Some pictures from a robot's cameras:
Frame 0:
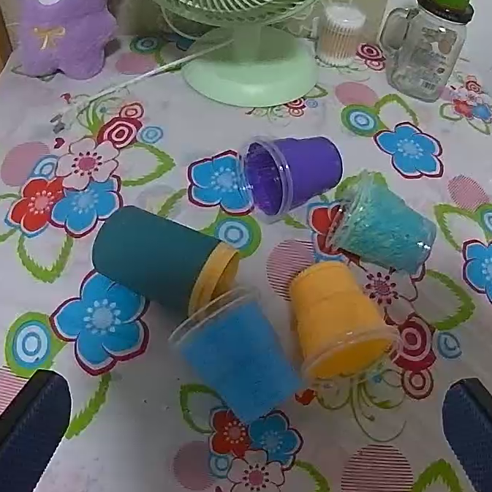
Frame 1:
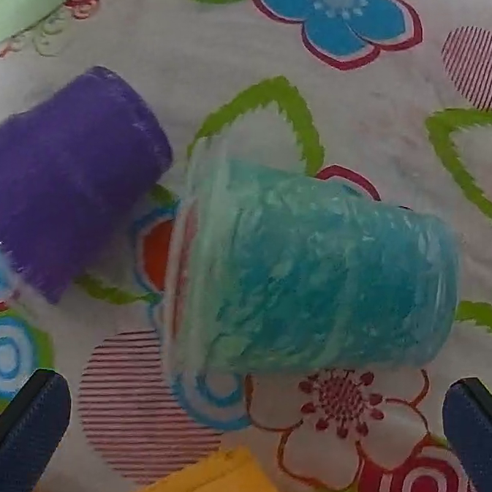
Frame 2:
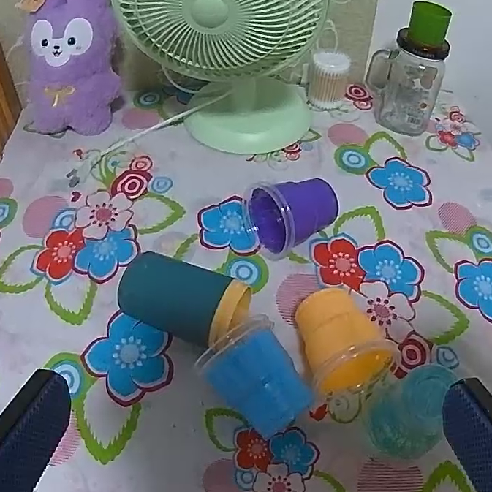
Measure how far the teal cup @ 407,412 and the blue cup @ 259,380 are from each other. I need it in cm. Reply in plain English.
Straight line: 11.0 centimetres.
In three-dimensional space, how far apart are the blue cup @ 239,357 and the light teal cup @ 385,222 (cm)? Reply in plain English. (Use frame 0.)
16.7 centimetres
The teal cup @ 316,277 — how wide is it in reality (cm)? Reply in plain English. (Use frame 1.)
Just about 5.5 centimetres.
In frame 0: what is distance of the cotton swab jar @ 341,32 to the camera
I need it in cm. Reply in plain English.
About 53.1 centimetres.
